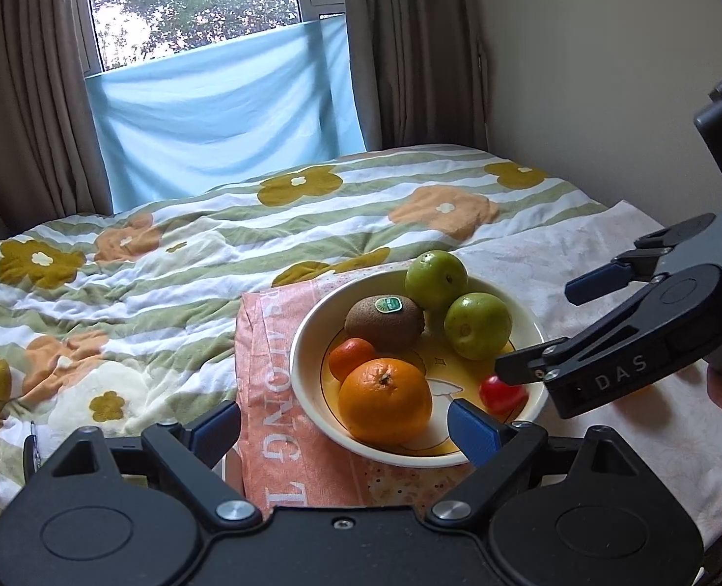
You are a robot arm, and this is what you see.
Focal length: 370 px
Q: camera to the point at x=172, y=30 longer than camera to the point at x=368, y=224?
A: yes
Q: How far off is the point at x=399, y=258 from whoever took this picture? [cm] No need to be exact.
A: Roughly 73 centimetres from the viewpoint.
Q: I want to know how far the point at x=523, y=294 is from the camera. [cm] No need to be exact.
A: Maybe 35 centimetres.
Q: Tell me how far into the scene the point at x=625, y=429 sits, measured from the camera. [cm] No need to be exact.
A: It's about 21 centimetres away.
Q: For this image, determine the depth of the point at x=645, y=439. [cm] No need to be exact.
A: 20 centimetres, roughly.
Q: Depth estimate for the point at x=408, y=335, please. [cm] No need to be exact.
A: I'd estimate 29 centimetres.
